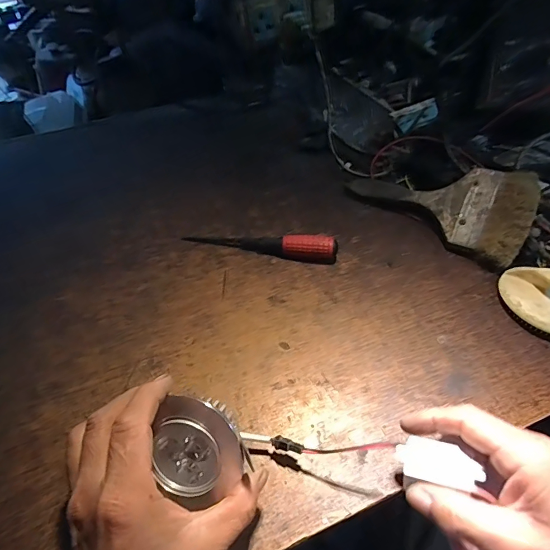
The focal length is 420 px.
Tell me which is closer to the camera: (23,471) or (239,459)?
(239,459)

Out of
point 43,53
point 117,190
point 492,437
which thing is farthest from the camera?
point 43,53

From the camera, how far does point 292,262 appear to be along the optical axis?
0.456 meters

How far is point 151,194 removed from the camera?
0.552 m

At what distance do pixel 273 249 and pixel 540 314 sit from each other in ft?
0.884

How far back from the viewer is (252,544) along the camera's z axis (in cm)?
27.4

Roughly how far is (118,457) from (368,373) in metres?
0.220

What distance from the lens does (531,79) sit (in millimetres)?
560

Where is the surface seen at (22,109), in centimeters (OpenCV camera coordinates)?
(-100.7, -64.8, 182.4)

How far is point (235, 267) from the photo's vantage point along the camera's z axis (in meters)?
0.453

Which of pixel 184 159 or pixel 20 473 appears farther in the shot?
pixel 184 159

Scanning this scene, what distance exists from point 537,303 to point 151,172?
491mm

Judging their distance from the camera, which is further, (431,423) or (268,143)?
(268,143)

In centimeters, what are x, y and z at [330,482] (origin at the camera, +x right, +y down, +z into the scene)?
(4.2, 15.8, 30.1)

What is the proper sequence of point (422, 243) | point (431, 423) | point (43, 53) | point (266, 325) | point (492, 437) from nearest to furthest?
point (492, 437), point (431, 423), point (266, 325), point (422, 243), point (43, 53)

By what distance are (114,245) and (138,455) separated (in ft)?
0.993

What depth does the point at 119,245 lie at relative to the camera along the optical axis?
0.482 metres

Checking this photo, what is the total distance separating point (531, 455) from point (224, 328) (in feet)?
0.873

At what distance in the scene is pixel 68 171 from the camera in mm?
601

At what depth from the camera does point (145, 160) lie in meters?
0.618

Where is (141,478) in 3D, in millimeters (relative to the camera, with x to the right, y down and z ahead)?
(-73, 112, 222)

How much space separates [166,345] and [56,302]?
12.6 cm

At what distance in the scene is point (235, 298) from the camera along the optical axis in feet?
1.388
